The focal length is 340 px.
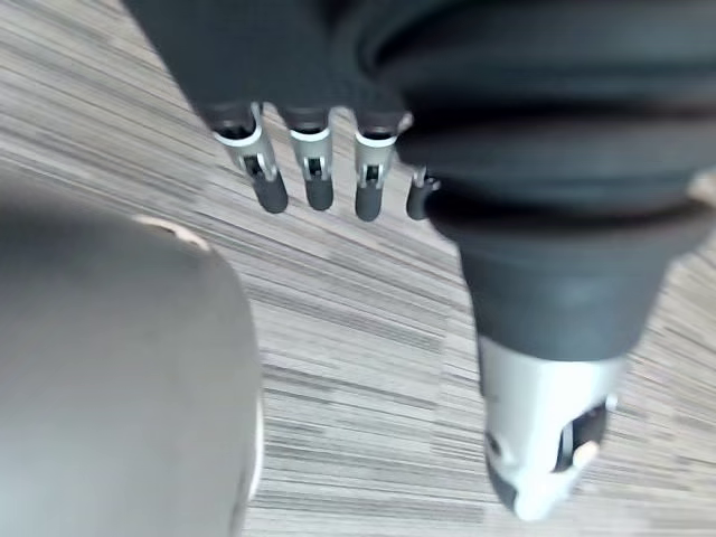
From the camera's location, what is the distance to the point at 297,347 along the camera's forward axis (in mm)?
620

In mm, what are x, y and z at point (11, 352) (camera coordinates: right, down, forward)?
(-72, 15, 68)

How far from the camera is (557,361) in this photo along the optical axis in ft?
0.23

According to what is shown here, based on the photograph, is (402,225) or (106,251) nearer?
(106,251)

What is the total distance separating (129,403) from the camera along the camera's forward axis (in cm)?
7.8

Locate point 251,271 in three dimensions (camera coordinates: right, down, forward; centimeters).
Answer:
(-21.2, -1.4, 61.5)

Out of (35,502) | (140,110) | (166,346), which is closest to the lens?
(35,502)

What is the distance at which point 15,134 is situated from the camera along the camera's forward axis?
514mm

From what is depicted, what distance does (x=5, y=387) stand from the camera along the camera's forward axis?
0.212ft

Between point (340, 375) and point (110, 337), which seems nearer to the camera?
point (110, 337)

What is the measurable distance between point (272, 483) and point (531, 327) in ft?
2.01

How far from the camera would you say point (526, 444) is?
84mm

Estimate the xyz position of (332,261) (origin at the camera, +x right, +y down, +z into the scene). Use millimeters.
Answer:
(-71, -36, 687)

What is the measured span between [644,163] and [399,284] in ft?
2.32

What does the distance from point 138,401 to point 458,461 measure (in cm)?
76.0

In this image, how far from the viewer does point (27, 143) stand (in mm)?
519

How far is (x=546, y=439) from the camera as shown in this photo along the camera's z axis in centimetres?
8.2

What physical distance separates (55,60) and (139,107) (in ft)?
0.47

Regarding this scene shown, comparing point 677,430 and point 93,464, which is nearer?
point 93,464

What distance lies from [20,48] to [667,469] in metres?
1.80

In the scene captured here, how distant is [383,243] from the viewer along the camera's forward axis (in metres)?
0.75

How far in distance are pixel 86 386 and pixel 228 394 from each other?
40 millimetres

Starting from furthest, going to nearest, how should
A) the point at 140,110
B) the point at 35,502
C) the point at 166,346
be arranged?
the point at 140,110, the point at 166,346, the point at 35,502
